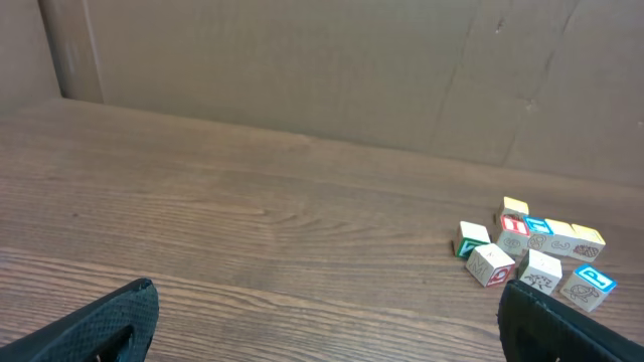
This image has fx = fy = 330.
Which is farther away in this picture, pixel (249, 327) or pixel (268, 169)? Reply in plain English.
Given pixel (249, 327) and pixel (268, 169), the farther one from the lens is pixel (268, 169).
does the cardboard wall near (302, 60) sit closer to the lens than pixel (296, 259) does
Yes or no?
No.
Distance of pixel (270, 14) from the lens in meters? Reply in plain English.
The z-distance from the camera to pixel (270, 14) is 0.531 m.
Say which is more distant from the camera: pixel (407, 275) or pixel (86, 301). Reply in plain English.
Of pixel (407, 275) and pixel (86, 301), the one farther from the camera is pixel (407, 275).
